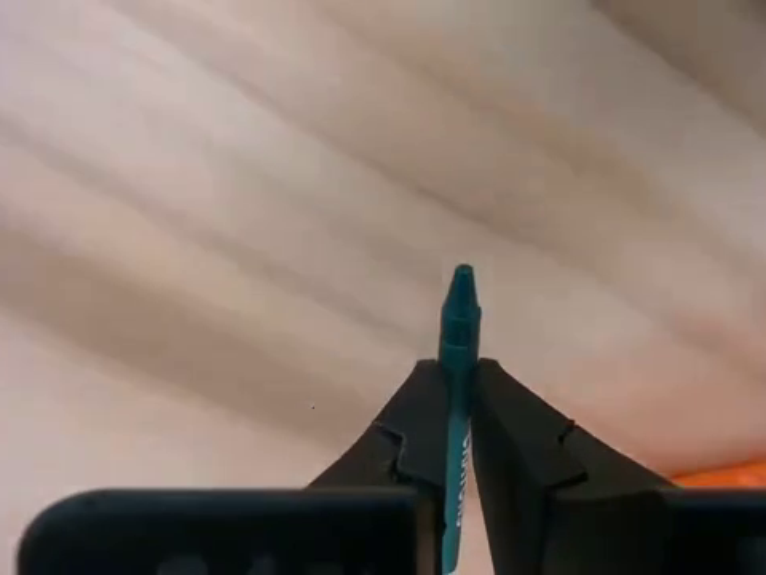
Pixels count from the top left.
How far do I need to slide sideways to line up with the teal-green crayon at (458,326)? Answer in millimeters. Return JSON. Positive means right.
Answer: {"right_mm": -2}
Looking at the wrist camera feed, what's the up/down separation between the teal-green crayon at (458,326) and the gripper's pointing line? Answer in millimeters. Return JSON. Positive means up.
Answer: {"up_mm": 14}
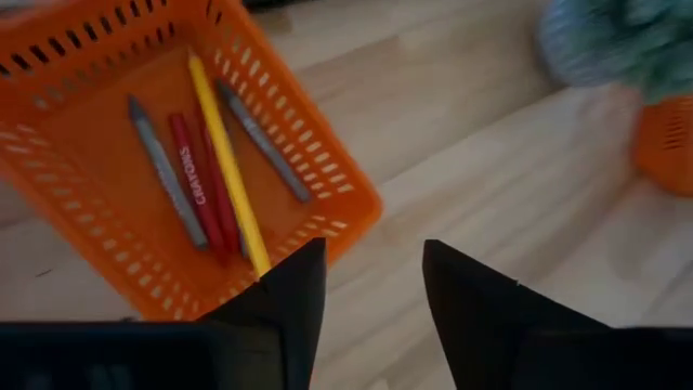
How far do I need to slide sideways to line up with the yellow stick at (226,163)? Answer in millimeters. Return JSON. Use signs: + is right.
Answer: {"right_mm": -77}
Looking at the wrist camera feed, what's the up/down separation between the yellow stick at (226,163) and the gripper's pointing line? Answer in millimeters. Return JSON. Positive means up.
Answer: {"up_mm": 8}
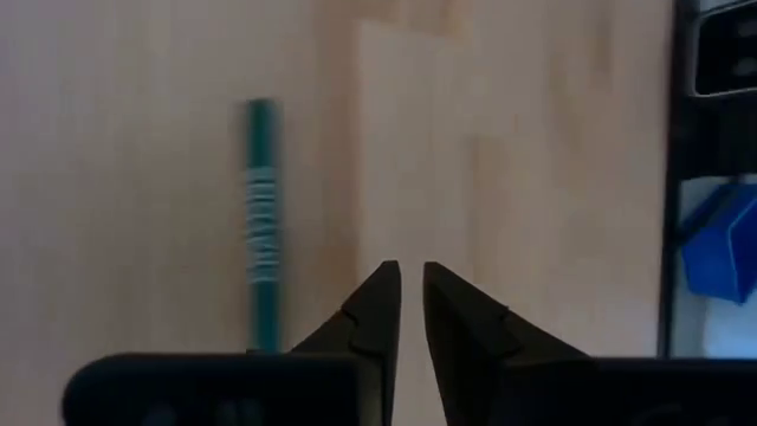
How far do I need to slide sideways to line up with the green crayon at (261,225)? Answer in millimeters. Return JSON. Use signs: + is right.
Answer: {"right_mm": -47}
Looking at the wrist camera feed, what's the up/down separation between the green crayon at (261,225) and the gripper's pointing line? Answer in millimeters. Return JSON. Use signs: + is up.
Answer: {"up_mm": 12}
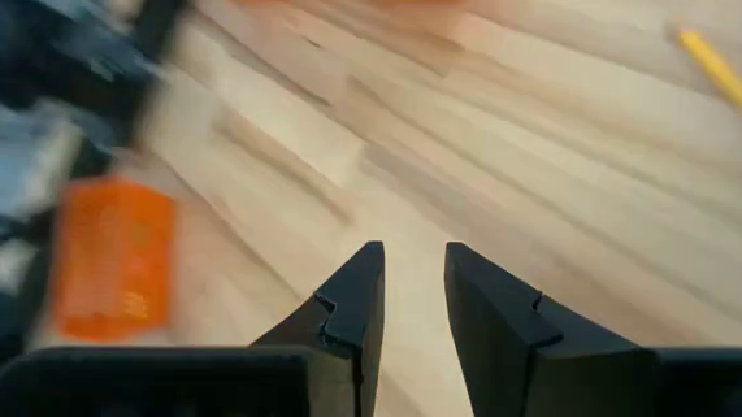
How far do I need to slide sideways to line up with the yellow pencil at (740,92)? Answer in millimeters. Return JSON. Use signs: + is right.
Answer: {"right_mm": 177}
Looking at the wrist camera feed, what's the up/down separation between the yellow pencil at (740,92) and the gripper's pointing line? Answer in millimeters. Return JSON. Count up as positive.
Answer: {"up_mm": 24}
